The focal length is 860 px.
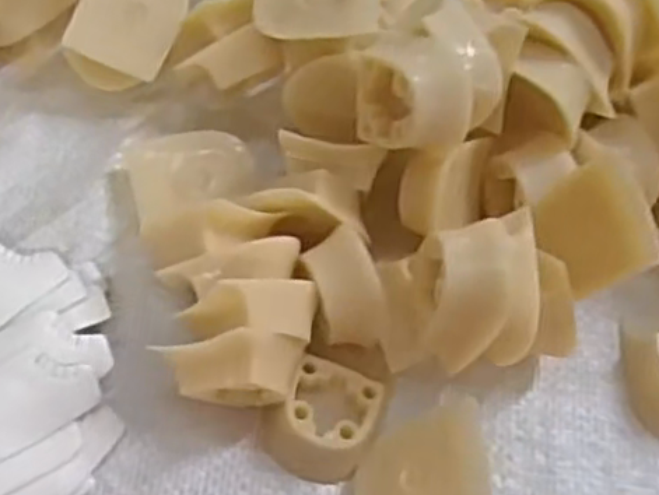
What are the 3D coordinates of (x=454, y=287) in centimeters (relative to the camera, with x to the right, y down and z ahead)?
(3.5, 1.2, 25.7)

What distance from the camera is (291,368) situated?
0.933 ft

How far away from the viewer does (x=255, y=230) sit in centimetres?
28.3

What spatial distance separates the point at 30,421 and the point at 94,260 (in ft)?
0.214

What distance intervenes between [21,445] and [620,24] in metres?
0.245

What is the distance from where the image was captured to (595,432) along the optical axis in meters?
0.317

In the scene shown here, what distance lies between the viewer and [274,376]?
27.7 centimetres

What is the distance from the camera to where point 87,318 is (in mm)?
293

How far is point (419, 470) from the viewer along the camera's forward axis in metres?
0.279

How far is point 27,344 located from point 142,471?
5.8 centimetres

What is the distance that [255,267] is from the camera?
0.284 m

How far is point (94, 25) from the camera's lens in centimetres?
32.2

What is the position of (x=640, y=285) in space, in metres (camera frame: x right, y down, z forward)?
(0.114, 0.014, 0.340)

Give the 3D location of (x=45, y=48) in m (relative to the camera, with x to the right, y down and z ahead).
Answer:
(-0.120, -0.084, 0.349)

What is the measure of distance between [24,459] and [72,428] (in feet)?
0.060

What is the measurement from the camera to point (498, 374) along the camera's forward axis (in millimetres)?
322
